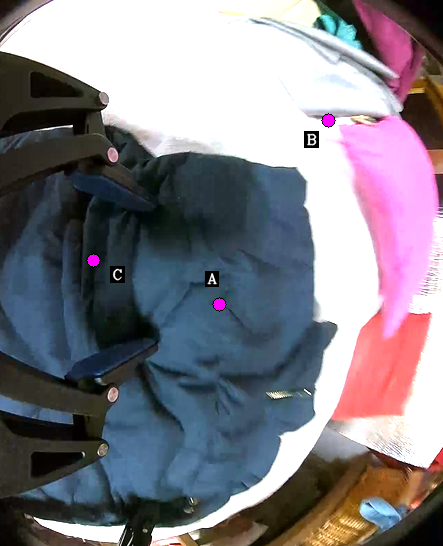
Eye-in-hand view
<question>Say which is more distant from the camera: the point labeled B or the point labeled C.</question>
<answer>The point labeled B.</answer>
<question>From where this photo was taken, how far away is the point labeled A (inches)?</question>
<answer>5.9 inches.</answer>
